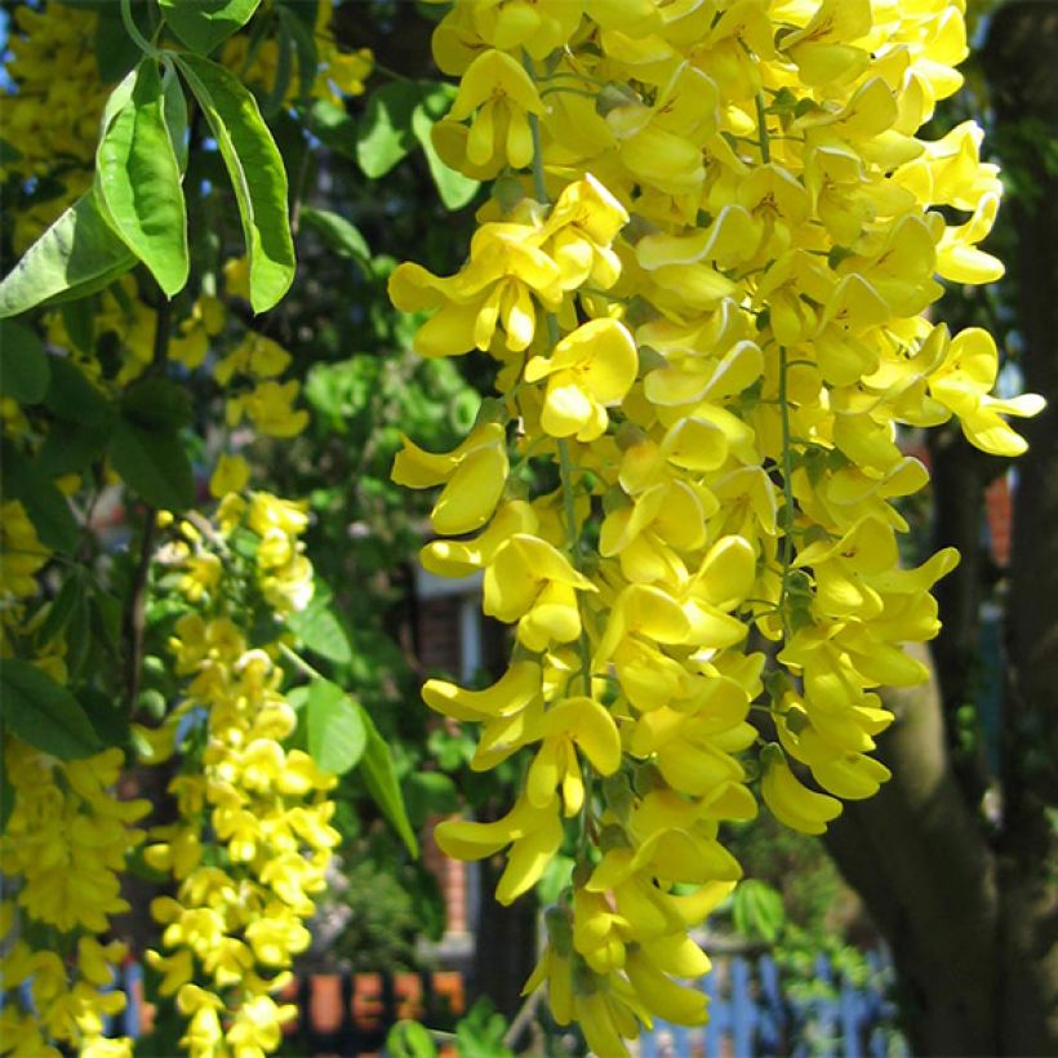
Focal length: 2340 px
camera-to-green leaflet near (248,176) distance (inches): 17.9
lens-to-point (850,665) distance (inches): 17.9
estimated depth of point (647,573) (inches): 16.5
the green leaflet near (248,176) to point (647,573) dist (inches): 4.5
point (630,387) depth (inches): 16.8
